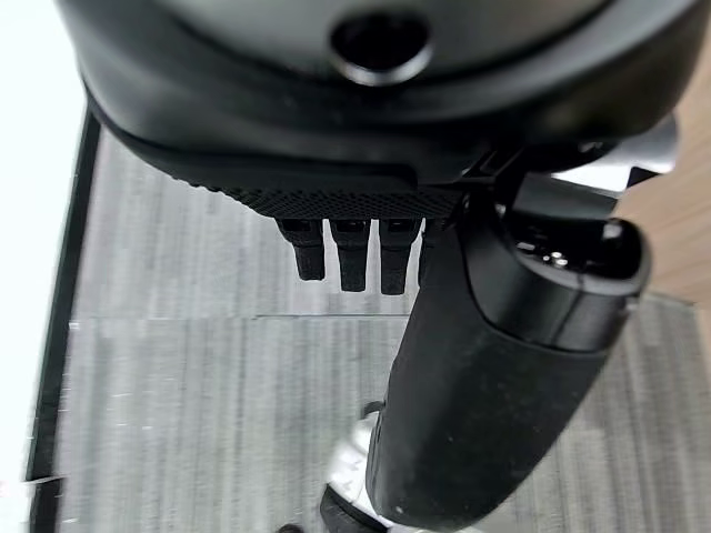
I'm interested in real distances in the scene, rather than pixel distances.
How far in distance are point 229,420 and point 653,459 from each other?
2.319 ft

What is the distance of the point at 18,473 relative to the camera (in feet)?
1.755

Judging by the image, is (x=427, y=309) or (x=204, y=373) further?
(x=204, y=373)

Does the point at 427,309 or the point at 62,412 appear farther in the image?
the point at 62,412

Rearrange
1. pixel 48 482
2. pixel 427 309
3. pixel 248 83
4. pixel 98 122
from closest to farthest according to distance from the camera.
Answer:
pixel 248 83 < pixel 427 309 < pixel 48 482 < pixel 98 122

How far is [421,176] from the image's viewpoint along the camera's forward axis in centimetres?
6.0

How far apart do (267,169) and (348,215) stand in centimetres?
2.9

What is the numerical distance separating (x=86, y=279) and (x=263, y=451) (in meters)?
0.448

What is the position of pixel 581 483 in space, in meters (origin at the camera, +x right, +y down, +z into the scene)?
(0.341, 0.333, 0.548)

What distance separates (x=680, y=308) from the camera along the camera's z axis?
60.7 centimetres

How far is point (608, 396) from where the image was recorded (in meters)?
0.576

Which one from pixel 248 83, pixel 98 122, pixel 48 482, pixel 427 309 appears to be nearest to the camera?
pixel 248 83

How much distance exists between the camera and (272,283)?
2.014 feet

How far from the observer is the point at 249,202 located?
0.080 meters

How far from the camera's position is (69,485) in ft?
1.777

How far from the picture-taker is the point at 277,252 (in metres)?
0.626

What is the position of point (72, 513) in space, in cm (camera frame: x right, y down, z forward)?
(-48.2, 37.9, 53.3)

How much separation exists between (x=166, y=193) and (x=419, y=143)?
733mm

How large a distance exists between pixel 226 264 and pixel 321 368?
0.258m

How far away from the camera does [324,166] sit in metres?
0.059

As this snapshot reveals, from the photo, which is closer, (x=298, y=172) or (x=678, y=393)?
(x=298, y=172)

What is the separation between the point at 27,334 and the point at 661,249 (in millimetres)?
1020

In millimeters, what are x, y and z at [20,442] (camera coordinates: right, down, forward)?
(-581, 272, 546)
